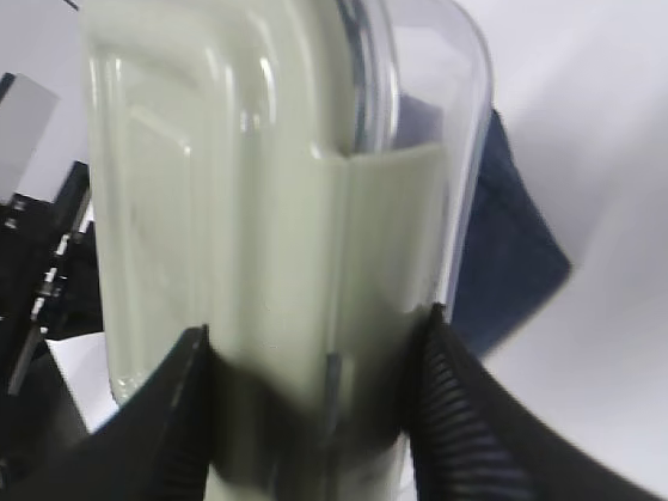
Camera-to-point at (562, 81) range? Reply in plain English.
The camera is 478 mm from the point at (562, 81).
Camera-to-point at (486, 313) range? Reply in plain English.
The camera is 360 mm from the point at (486, 313).
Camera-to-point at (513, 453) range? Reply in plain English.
The camera is 74 mm from the point at (513, 453).
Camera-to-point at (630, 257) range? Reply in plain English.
The camera is 398 mm from the point at (630, 257).
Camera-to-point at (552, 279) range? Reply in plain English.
The camera is 400 mm from the point at (552, 279).
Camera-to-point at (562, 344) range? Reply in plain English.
The camera is 399 mm from the point at (562, 344).
